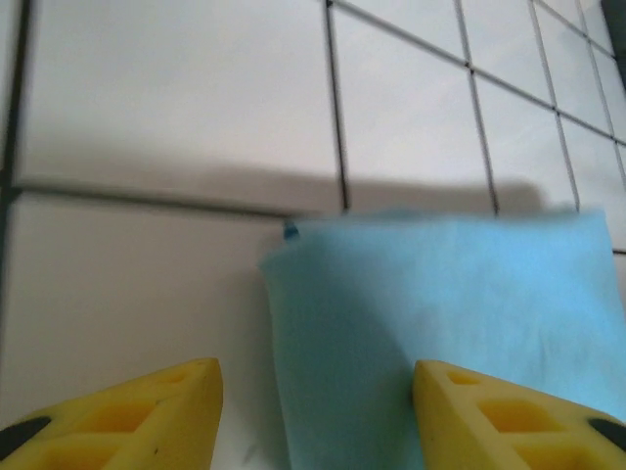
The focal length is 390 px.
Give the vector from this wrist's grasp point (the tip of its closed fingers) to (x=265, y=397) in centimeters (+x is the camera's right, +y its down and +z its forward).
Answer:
(-1.4, 1.1, 1.7)

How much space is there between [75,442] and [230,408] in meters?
0.050

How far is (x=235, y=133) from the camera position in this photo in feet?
0.409

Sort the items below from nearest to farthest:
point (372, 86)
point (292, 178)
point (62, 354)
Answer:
point (62, 354) < point (292, 178) < point (372, 86)

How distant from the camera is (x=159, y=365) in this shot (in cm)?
9.7

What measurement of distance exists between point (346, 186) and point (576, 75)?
28.3cm

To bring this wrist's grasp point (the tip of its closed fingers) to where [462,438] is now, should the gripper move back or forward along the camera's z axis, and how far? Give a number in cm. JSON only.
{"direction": "back", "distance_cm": 2.8}

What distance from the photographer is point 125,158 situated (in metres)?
0.104

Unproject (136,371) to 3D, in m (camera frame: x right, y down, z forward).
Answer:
(-0.043, 0.033, 0.094)

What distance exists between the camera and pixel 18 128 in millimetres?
92

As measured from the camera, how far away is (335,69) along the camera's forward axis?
15.7cm

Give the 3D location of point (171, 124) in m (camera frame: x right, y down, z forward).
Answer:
(-0.041, -0.033, 0.113)

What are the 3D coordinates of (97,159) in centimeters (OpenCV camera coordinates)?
(-5.6, -2.0, 10.0)

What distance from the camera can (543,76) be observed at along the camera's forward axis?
0.272 meters

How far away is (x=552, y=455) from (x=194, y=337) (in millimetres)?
82

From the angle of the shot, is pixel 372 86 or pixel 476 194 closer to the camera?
pixel 372 86

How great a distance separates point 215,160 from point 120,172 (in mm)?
28

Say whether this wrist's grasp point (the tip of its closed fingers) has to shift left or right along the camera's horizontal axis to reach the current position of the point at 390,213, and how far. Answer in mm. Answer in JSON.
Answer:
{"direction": "right", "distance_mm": 29}

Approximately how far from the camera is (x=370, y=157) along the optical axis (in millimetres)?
157

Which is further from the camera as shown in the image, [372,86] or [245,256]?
[372,86]

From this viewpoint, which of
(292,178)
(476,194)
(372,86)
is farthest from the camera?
(476,194)

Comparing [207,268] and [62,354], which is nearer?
[62,354]

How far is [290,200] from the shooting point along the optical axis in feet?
0.428

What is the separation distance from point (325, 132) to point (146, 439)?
0.381 ft

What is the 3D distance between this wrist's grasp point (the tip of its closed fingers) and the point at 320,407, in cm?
1.5

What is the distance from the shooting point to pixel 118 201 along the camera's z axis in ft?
0.331

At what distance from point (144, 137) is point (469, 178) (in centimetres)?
15.1
